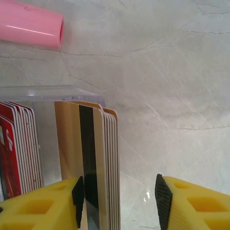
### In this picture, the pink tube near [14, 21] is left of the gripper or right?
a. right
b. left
b

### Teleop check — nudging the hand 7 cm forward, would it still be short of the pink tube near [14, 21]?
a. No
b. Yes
a

